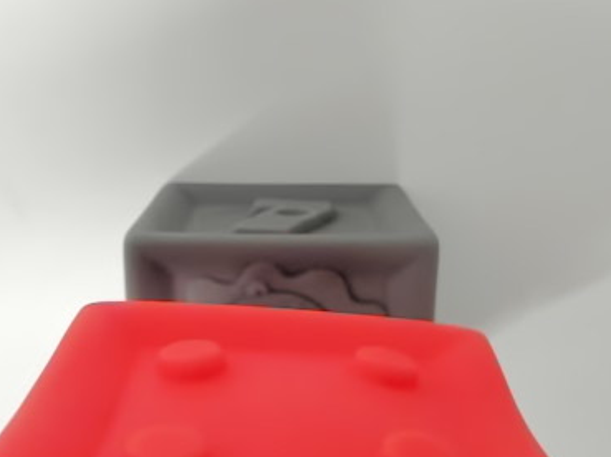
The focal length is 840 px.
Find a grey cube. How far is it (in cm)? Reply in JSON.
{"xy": [345, 247], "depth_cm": 14.5}
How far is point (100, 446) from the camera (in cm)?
7.6
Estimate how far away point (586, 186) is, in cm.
19.2
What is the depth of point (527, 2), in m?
0.18
